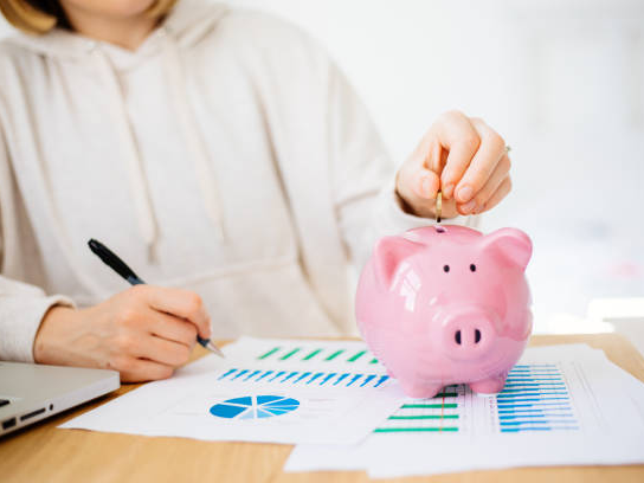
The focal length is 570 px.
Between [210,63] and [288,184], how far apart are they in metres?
0.27

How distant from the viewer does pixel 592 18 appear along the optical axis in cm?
245

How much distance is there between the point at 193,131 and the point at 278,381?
0.58 m

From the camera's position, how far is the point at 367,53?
7.32ft

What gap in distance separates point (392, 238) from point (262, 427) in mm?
193

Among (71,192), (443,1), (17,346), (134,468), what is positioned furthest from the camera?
(443,1)

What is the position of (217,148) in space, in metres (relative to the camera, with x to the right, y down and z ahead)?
(-0.19, -0.17, 1.04)

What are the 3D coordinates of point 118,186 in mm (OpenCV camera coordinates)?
(-354, -96, 985)

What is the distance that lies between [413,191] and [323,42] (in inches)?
68.1

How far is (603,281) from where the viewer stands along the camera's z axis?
7.86 ft

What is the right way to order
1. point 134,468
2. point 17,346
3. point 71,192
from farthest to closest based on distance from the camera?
point 71,192, point 17,346, point 134,468

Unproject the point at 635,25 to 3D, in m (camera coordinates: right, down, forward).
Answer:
(1.35, -0.93, 2.45)

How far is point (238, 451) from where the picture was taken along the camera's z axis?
1.42ft

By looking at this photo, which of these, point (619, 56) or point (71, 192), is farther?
point (619, 56)

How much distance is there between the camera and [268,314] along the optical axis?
3.47ft

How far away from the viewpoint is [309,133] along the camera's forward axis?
1050 mm

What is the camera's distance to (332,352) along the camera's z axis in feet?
2.31

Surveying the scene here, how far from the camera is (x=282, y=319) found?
1059mm

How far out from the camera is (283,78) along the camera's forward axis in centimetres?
108

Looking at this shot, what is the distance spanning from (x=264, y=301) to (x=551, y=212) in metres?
1.89

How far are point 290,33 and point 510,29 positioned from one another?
1.60 meters

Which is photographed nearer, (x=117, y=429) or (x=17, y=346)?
(x=117, y=429)

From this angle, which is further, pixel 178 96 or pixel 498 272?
pixel 178 96
